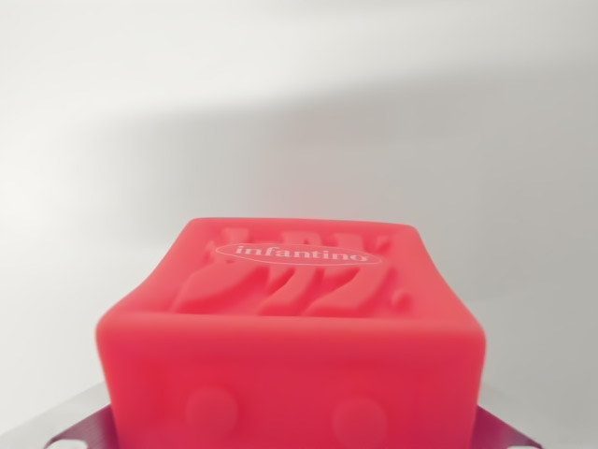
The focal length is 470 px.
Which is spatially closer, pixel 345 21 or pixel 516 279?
pixel 345 21

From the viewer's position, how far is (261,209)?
0.158m

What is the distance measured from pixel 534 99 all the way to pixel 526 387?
10.4 cm

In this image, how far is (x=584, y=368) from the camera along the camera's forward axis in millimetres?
175

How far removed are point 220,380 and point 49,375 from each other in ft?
0.451

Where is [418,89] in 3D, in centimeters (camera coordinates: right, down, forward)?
(3.5, -4.2, 14.7)

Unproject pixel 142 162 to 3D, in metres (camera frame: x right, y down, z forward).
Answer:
(-0.053, -0.021, 0.154)

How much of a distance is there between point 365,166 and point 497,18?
0.190ft

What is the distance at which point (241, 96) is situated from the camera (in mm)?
148

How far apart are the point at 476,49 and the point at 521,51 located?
0.54 inches

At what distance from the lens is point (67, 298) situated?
6.62 inches

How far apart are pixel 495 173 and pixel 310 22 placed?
7.5 cm

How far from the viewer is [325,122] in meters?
0.150

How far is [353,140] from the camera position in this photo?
15.2 cm

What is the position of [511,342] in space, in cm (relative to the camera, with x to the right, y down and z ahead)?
(7.4, 4.2, 17.2)

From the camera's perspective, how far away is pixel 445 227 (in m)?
0.160

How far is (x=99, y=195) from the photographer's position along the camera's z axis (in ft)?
0.516

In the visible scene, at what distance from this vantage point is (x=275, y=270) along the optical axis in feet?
0.279

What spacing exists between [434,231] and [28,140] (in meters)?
0.135
